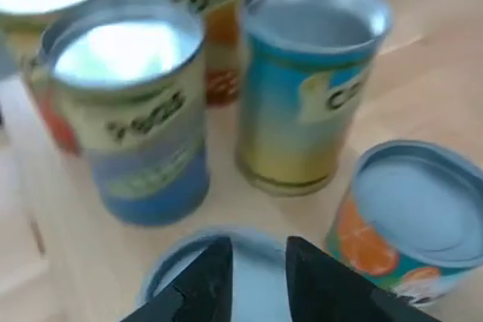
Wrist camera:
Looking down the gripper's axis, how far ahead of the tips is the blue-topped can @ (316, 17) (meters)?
about 0.102 meters
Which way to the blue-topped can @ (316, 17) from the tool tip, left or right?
right
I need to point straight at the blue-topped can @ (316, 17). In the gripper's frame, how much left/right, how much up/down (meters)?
right: 0.035 meters; up: 0.069 meters
